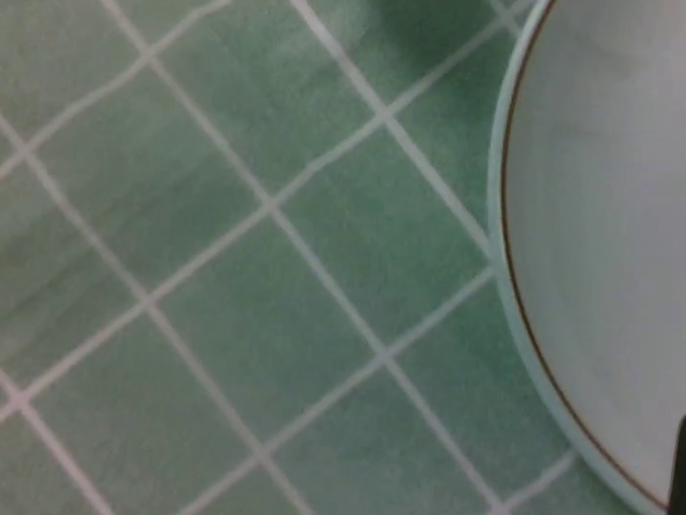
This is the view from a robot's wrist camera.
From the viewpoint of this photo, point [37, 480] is 22.4 cm away.
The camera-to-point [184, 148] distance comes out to 22.1 cm.
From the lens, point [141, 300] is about 22.2 cm away.
